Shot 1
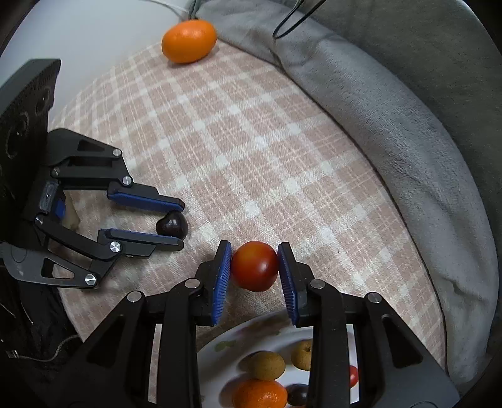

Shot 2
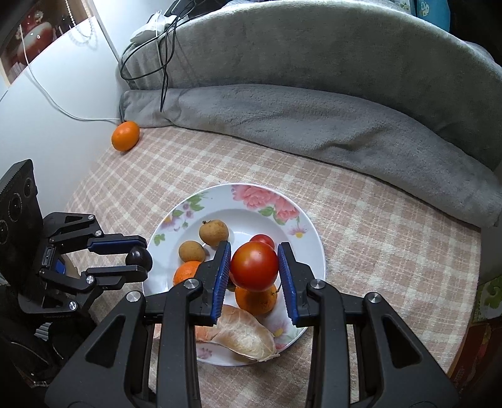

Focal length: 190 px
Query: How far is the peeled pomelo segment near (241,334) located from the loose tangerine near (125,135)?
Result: about 0.428 m
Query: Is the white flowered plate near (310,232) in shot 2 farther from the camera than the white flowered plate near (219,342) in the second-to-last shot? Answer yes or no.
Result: yes
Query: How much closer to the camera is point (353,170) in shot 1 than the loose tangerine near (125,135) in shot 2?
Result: 0.181 m
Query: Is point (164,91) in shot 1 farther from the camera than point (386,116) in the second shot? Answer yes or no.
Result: yes
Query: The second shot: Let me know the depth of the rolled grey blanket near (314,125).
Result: about 0.220 m
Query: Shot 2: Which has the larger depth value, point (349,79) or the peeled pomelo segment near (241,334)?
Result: point (349,79)
